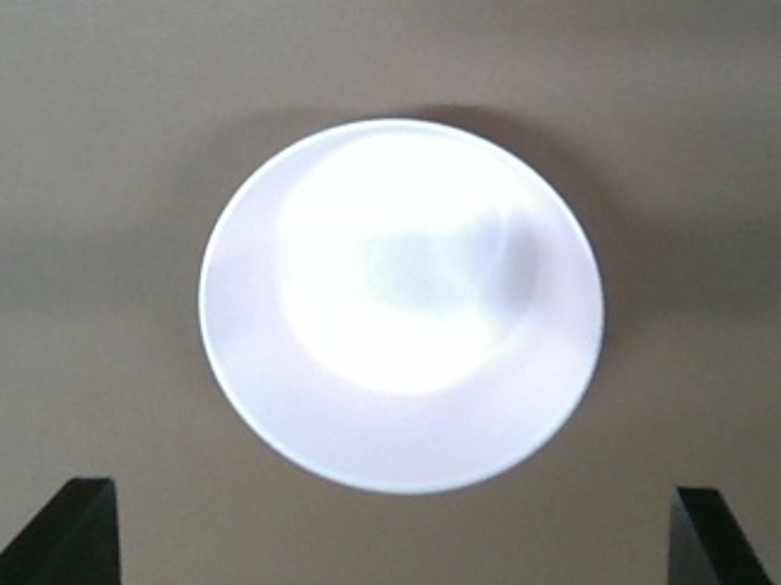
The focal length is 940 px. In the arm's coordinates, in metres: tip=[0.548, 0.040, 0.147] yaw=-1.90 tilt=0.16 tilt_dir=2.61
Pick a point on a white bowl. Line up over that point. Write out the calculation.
White bowl: pixel (402, 291)
Where the gripper would land: (438, 260)
Error right in the image ≈ -0.012 m
Error up in the image ≈ -0.011 m
Image right, in the arm's axes = (cos(yaw), sin(yaw)) = (cos(-1.90), sin(-1.90)) = (-0.323, -0.946)
Image up, in the arm's axes = (-sin(yaw), cos(yaw)) = (0.946, -0.323)
Move = error right × image right + error up × image up = -0.012 × (-0.323, -0.946) + (-0.011) × (0.946, -0.323) = (-0.007, 0.015) m
Goal = tip + move = (0.548, 0.040) + (-0.007, 0.015) = (0.541, 0.055) m
Distance to move = √((-0.007)² + 0.015²) = 0.017 m
Lined up before the move (within 0.02 m)? 0.017 < 0.02, so yes
